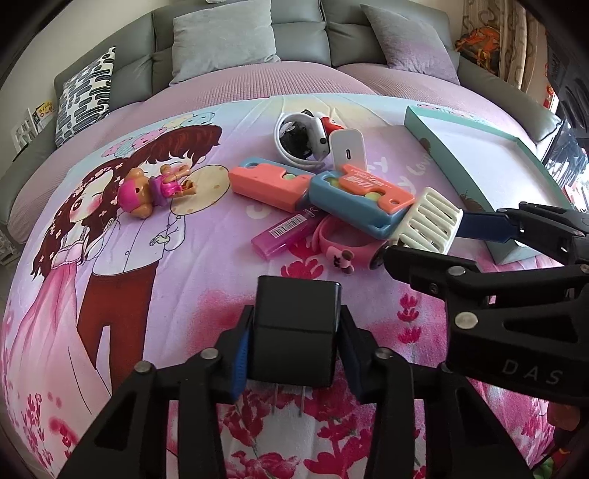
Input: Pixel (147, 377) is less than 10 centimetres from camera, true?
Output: yep
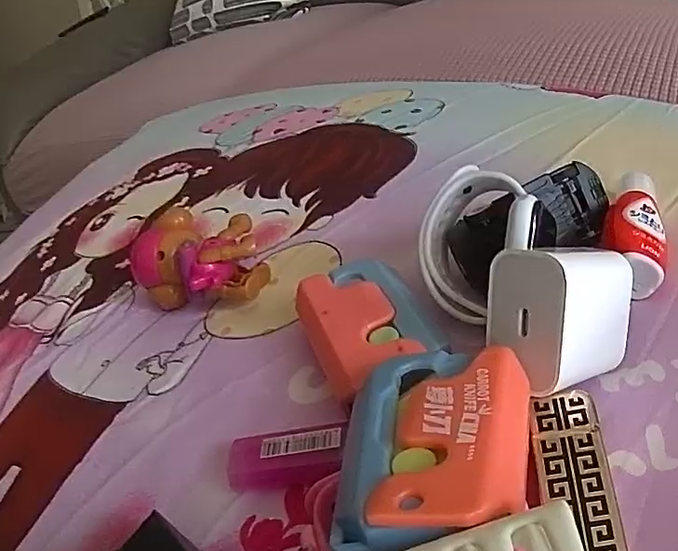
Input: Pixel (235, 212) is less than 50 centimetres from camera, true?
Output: yep
